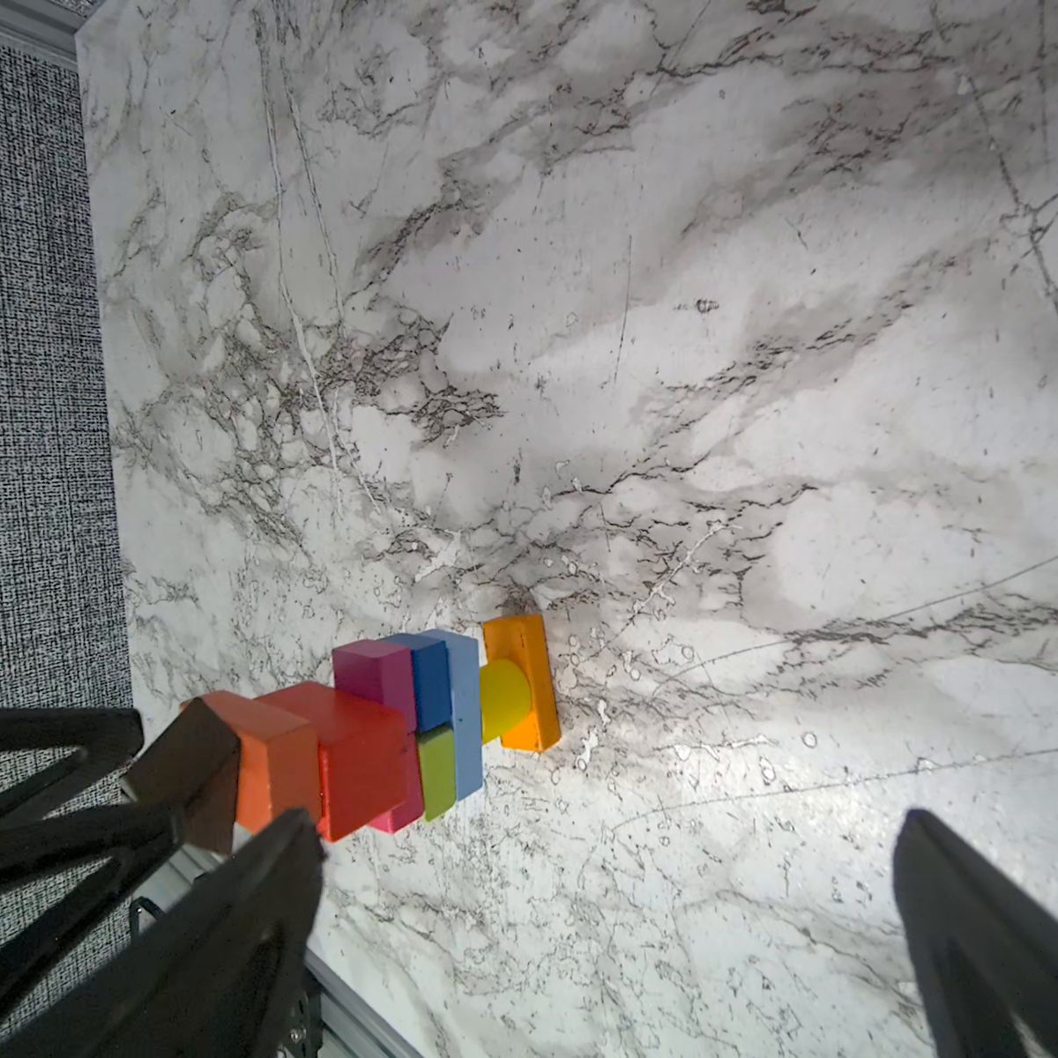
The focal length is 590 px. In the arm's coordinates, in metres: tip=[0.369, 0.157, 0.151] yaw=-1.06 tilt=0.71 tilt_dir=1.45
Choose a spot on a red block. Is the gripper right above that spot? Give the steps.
Red block: at (366, 747)
Where the gripper would land: (825, 635)
Error right in the image ≈ -0.117 m
Error up in the image ≈ -0.029 m
Image right, in the arm's axes = (cos(yaw), sin(yaw)) = (cos(-1.06), sin(-1.06)) = (0.489, -0.872)
Image up, in the arm's axes = (-sin(yaw), cos(yaw)) = (0.872, 0.489)
Move = error right × image right + error up × image up = -0.117 × (0.489, -0.872) + (-0.029) × (0.872, 0.489) = (-0.083, 0.088) m
Goal = tip + move = (0.369, 0.157) + (-0.083, 0.088) = (0.286, 0.245) m
Distance to move = √((-0.083)² + 0.088²) = 0.121 m
Lined up (within 0.02 m)? 0.121 ≥ 0.02, so no
